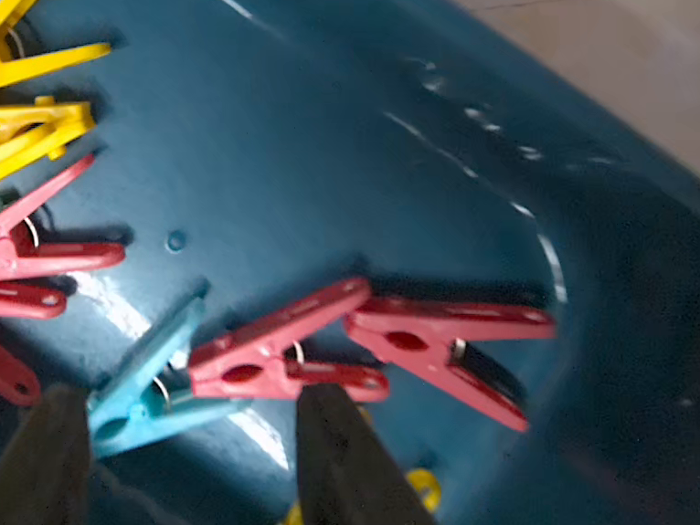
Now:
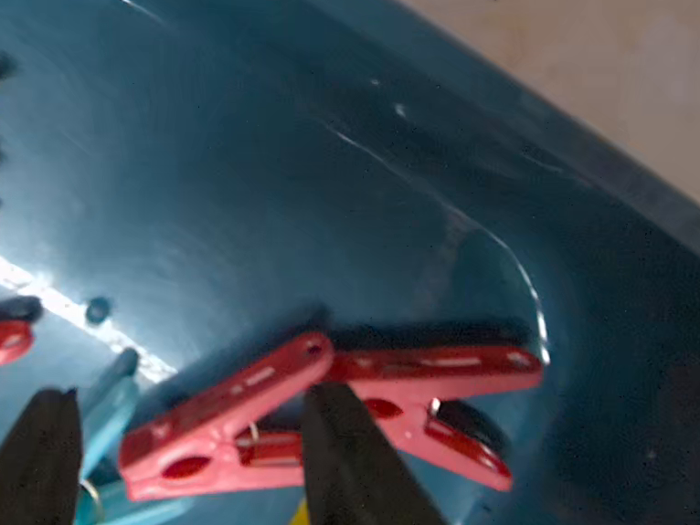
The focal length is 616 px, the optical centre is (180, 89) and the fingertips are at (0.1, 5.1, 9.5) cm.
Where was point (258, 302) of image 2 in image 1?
[309, 247]
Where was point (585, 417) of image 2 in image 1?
[595, 372]
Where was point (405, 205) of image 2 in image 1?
[441, 177]
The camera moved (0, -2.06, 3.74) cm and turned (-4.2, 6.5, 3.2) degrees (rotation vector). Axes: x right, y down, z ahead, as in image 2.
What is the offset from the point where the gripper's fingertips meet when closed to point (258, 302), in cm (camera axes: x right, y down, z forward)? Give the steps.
Same point in image 1: (309, 247)
Lens distortion: small
Without the rotation = (309, 247) rotated by (4.2, -6.5, -3.2) degrees = (243, 192)
Shift in y = 192 - 302 = -110 px
Pixels from centre = 192 - 89 = 103 px
Depth = (focal length × move down - pixels from centre × move ahead) / shift = (616 × (-2.06) - 103 × 3.74) / (-110) = (-1268.96 - 385.22) / (-110) = -1654.18 / (-110) = 15.0 cm
Right of the camera ≈ 1.9 cm
Down from the camera ≈ 4.9 cm
From the fingertips = (right, down, depth) - fingertips = (1.9, 4.9, 15.0) - (0.1, 5.1, 9.5) = (1.8, -0.2, 5.5) cm
Between the fingers? no
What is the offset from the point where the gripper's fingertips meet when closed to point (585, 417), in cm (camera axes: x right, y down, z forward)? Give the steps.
Same point in image 1: (595, 372)
Lens distortion: small
Without the rotation = (595, 372) rotated by (4.2, -6.5, -3.2) degrees = (503, 283)
Shift in y = 283 - 417 = -134 px
Pixels from centre = 283 - 89 = 194 px
Depth = (focal length × move down - pixels from centre × move ahead) / shift = (616 × (-2.06) - 194 × 3.74) / (-134) = (-1268.96 - 725.56) / (-134) = -1994.52 / (-134) = 14.9 cm
Right of the camera ≈ 9.8 cm
Down from the camera ≈ 7.4 cm
From the fingertips = (right, down, depth) - fingertips = (9.8, 7.4, 14.9) - (0.1, 5.1, 9.5) = (9.7, 2.3, 5.4) cm
Between the fingers? no
